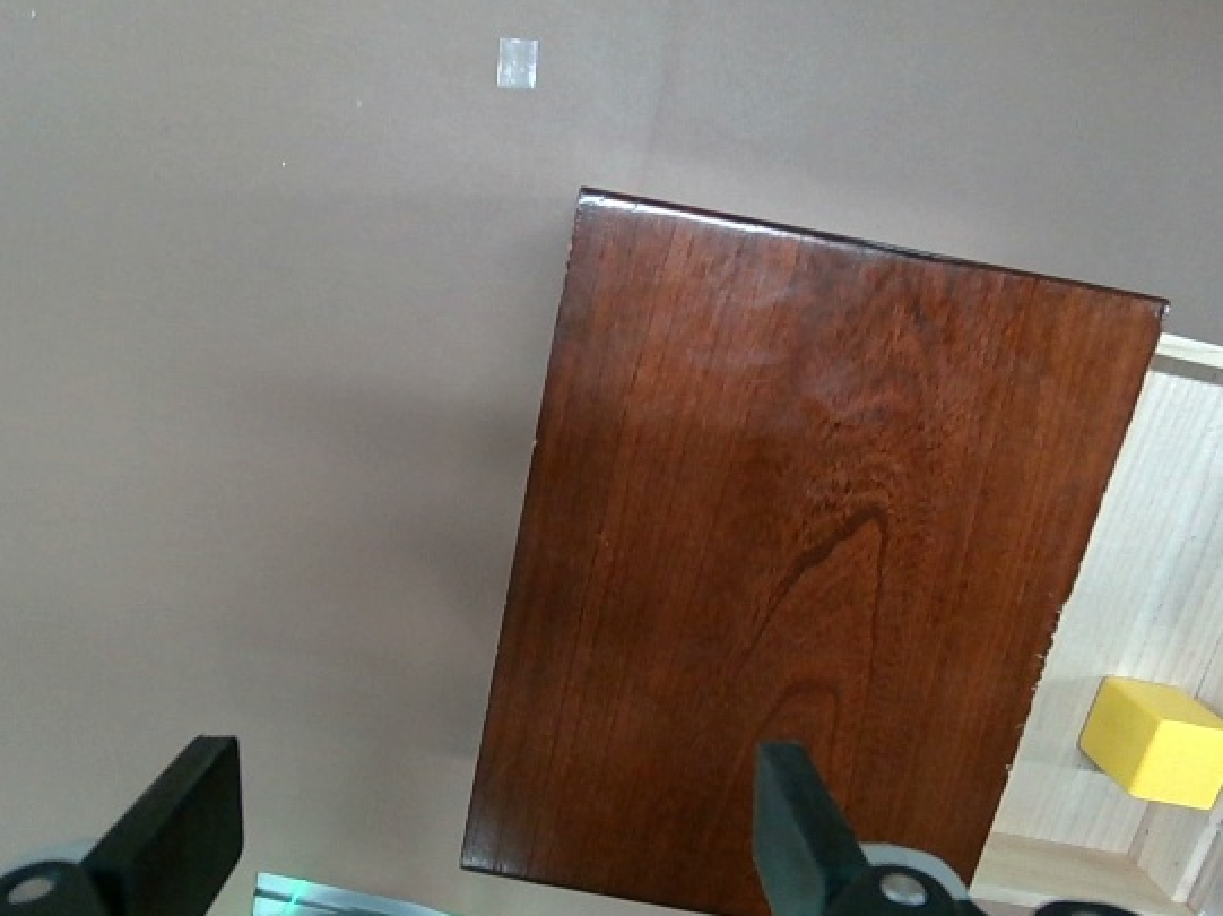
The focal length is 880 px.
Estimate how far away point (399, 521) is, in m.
0.629
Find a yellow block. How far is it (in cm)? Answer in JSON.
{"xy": [1160, 742], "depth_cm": 47.1}
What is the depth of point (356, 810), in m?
0.685
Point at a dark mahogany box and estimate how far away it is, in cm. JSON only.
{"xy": [814, 559], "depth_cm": 40.2}
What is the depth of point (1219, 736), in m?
0.469
